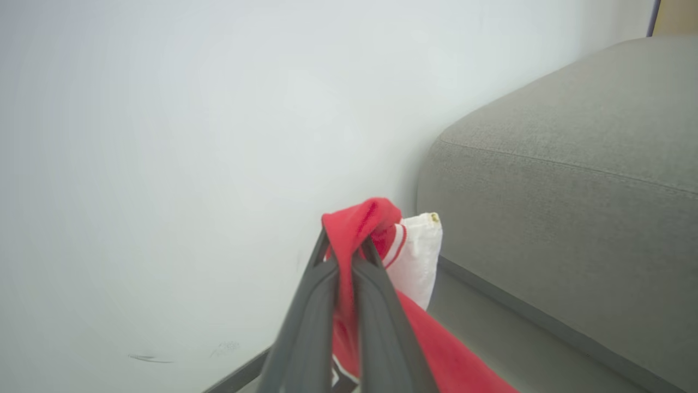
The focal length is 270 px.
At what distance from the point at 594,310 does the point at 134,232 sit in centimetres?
57.1

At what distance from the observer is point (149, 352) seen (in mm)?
367

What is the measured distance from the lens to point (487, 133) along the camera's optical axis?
39.9cm

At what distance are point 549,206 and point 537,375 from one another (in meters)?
0.289

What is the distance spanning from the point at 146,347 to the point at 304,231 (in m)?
0.275

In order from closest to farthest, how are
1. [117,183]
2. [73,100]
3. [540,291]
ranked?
[73,100], [117,183], [540,291]

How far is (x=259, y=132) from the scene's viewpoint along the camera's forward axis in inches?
14.17

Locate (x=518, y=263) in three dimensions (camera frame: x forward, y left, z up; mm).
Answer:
(380, -246, -107)

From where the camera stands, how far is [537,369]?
1.340 feet

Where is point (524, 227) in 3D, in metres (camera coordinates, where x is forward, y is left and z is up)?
(0.353, -0.237, -0.052)

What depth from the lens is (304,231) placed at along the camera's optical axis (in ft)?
1.487

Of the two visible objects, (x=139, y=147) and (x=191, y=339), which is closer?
(x=139, y=147)

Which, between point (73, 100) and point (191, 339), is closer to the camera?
point (73, 100)

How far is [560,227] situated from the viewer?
31.6 cm

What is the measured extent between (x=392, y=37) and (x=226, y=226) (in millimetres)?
383

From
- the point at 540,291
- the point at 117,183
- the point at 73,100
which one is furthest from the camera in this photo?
the point at 540,291

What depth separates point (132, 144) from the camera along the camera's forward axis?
0.288 m

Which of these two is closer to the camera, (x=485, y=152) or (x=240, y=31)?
(x=240, y=31)

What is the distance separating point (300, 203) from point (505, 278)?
34.4cm

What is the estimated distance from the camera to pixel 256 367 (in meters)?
0.480

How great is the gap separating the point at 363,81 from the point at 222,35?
0.675 ft

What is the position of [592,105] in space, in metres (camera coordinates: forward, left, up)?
(0.356, -0.341, 0.117)

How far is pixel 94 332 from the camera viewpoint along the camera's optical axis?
1.051 ft
